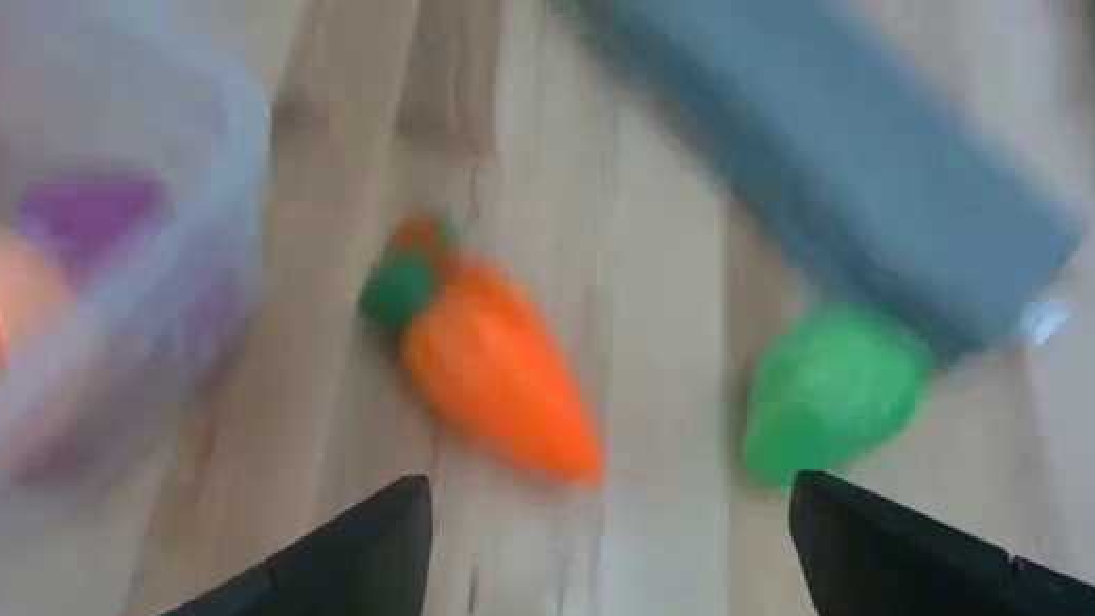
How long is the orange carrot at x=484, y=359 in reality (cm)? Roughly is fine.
About 8 centimeters
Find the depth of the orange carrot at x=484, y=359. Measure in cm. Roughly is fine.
About 19 centimeters
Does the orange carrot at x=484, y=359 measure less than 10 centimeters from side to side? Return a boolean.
True
